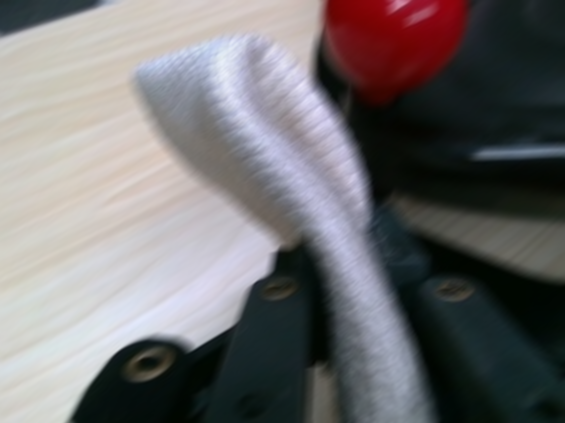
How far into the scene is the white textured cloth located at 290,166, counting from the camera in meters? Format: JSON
{"value_m": 0.078}

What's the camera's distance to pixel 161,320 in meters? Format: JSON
{"value_m": 0.193}

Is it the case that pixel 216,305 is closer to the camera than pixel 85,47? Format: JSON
{"value": true}

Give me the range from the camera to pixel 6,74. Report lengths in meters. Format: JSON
{"value_m": 0.278}

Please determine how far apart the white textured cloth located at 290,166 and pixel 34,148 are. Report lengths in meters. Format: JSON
{"value_m": 0.230}

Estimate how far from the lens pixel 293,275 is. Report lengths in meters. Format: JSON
{"value_m": 0.081}

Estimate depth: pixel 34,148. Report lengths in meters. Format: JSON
{"value_m": 0.246}

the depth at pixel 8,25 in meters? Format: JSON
{"value_m": 1.272}

